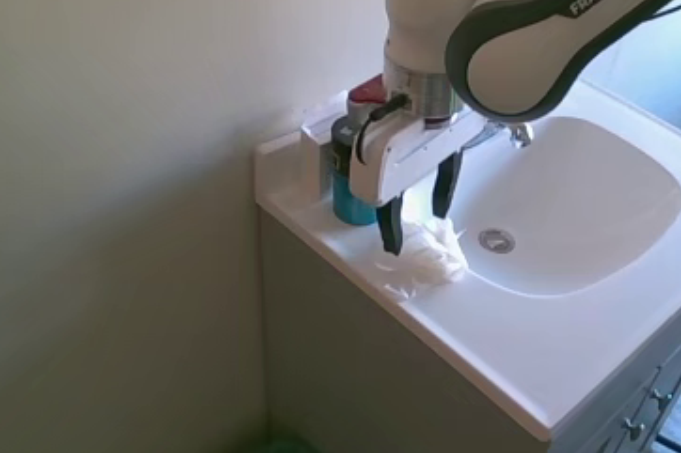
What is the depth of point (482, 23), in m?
0.556
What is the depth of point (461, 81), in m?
0.578
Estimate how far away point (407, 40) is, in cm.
65.9
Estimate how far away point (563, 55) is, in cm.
55.1
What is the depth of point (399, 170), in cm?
71.8
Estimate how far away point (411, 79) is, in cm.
67.8
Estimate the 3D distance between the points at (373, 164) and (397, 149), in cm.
3.0
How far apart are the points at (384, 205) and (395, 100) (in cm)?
11.7
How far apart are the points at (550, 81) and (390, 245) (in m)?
0.309
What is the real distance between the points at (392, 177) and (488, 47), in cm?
19.6
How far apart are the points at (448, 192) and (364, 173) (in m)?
0.170
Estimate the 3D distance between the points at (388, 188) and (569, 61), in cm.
23.3
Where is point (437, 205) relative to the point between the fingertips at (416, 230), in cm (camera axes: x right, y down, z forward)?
2.4, -2.9, 1.9
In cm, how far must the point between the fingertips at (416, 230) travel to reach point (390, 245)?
4.9
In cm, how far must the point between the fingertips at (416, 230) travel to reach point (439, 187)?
5.6
